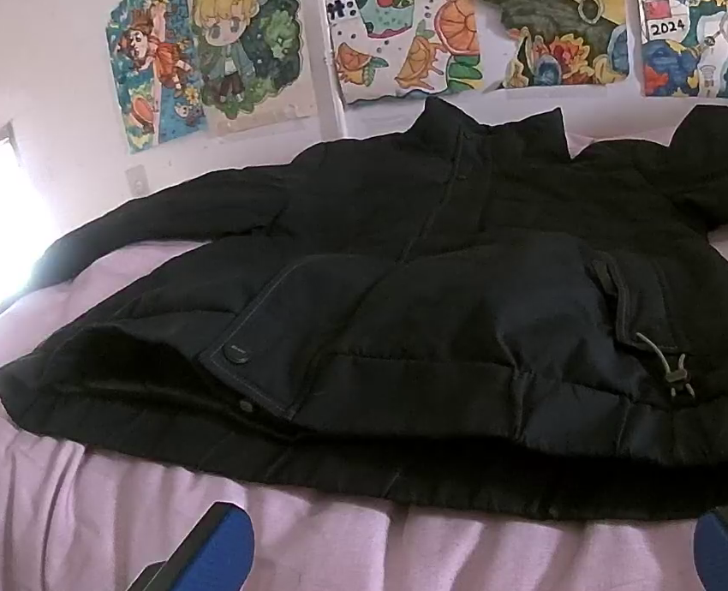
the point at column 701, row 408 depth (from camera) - 167mm
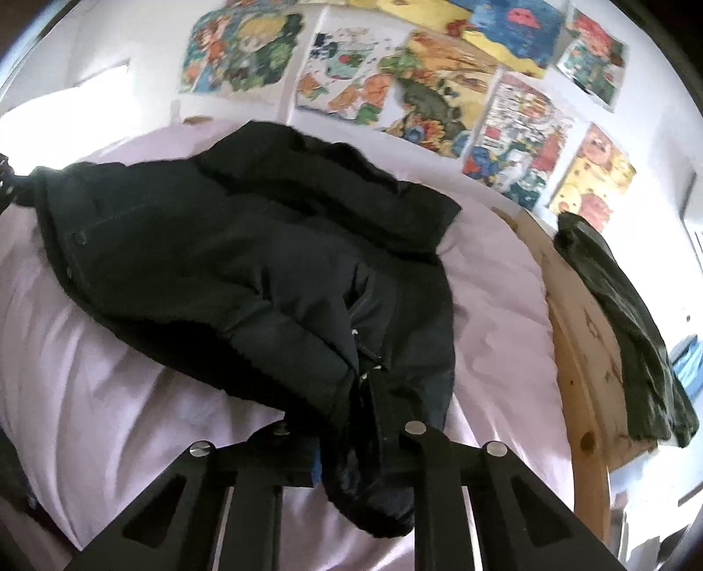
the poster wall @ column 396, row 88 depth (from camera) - 559mm
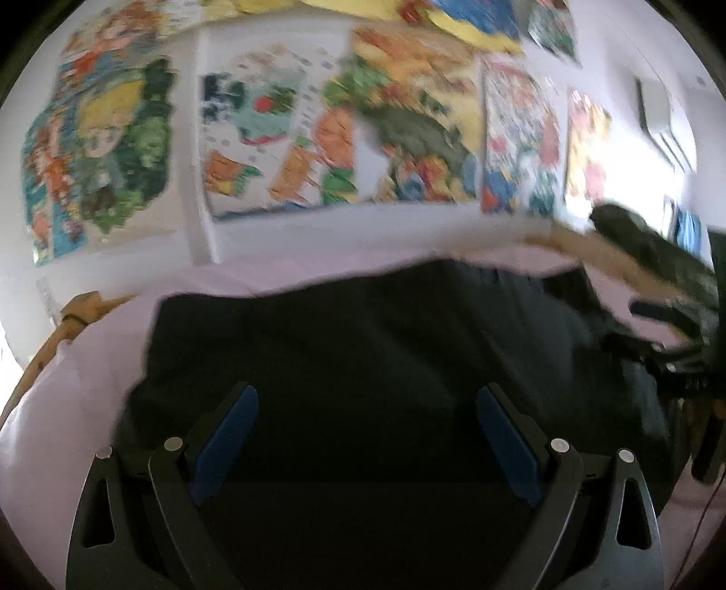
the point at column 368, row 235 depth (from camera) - 510mm
